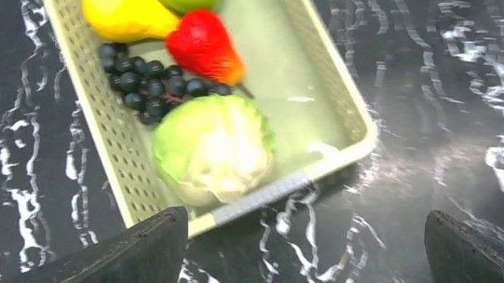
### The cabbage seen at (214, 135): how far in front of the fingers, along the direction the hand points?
5.2 in

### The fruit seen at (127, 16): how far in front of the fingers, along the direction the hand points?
10.5 in

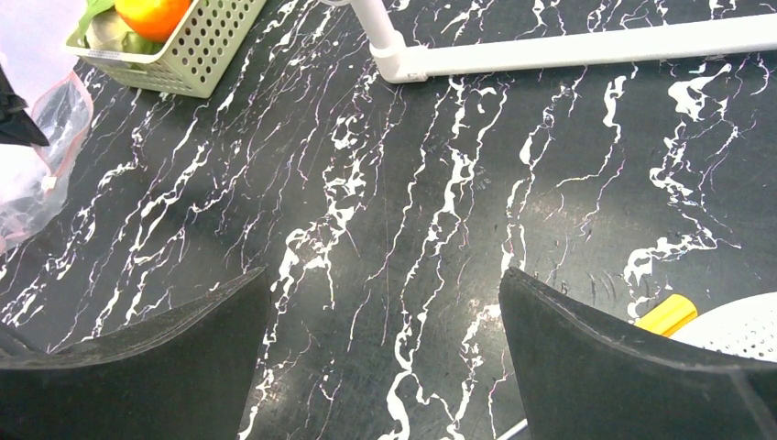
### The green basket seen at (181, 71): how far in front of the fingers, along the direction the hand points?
14.1 in

